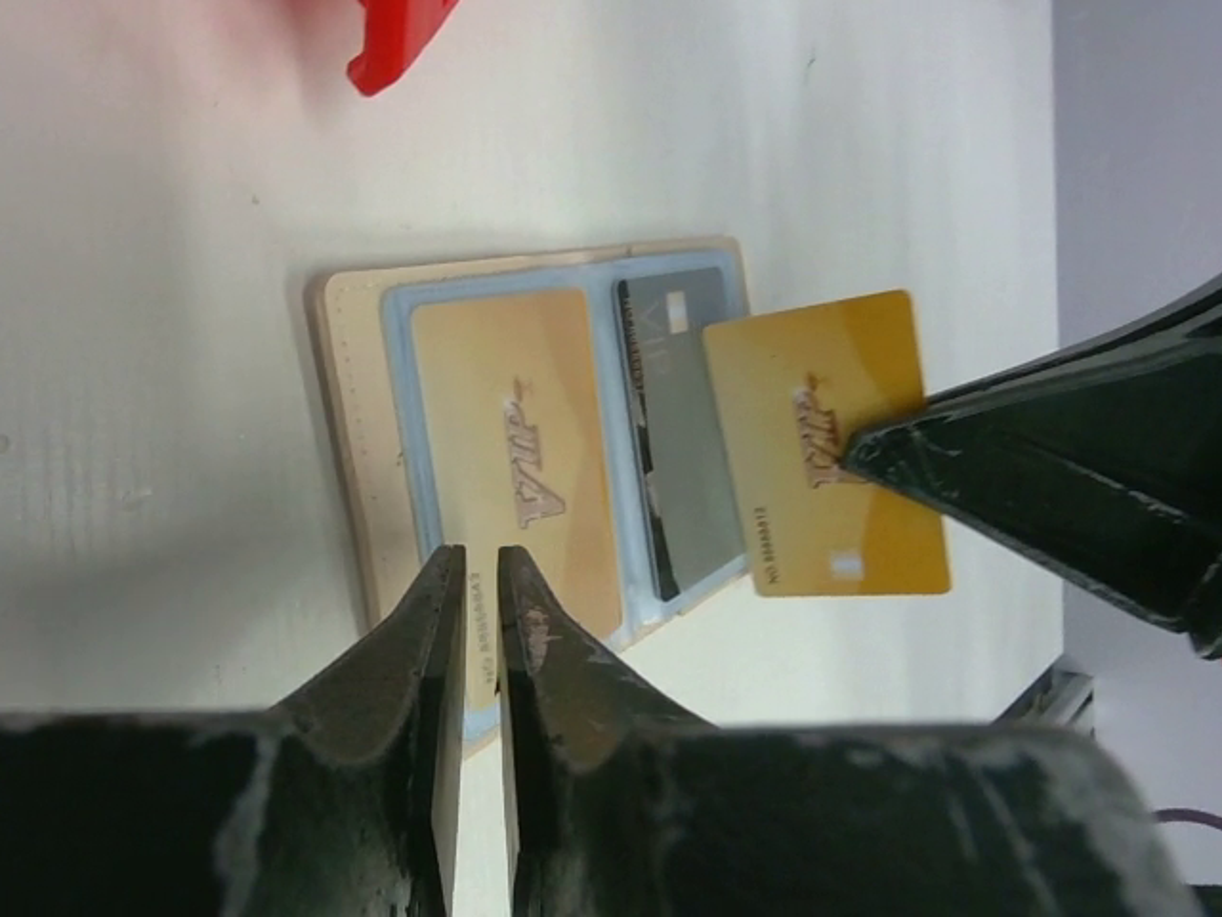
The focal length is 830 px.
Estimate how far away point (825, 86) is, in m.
0.308
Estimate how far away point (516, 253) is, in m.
0.194
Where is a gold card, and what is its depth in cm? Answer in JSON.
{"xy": [814, 367], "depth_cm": 22.0}
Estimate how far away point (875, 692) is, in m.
0.339
